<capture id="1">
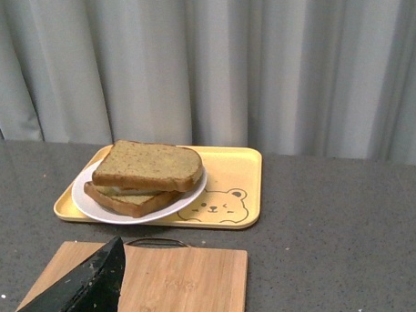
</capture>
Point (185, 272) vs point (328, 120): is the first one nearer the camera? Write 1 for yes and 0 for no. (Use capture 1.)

1

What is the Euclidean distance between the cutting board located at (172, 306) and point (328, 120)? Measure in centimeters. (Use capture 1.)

About 47.9 cm

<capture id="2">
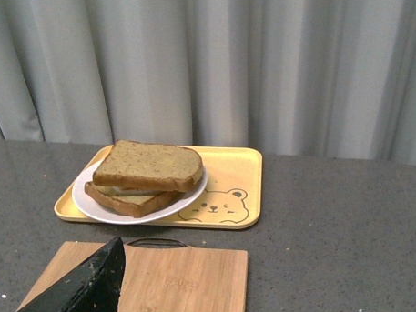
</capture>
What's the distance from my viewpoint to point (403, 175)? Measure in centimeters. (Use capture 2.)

About 62.7 cm

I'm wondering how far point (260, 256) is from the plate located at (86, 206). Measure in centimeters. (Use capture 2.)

About 26.2 cm

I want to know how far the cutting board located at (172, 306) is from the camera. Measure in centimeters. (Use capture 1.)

About 37.7 cm

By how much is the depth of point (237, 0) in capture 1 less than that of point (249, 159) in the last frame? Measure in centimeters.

9.9 cm

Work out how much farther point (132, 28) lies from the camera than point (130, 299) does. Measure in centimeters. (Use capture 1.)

About 22.0 cm

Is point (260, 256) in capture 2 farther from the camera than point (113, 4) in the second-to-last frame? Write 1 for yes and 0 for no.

0

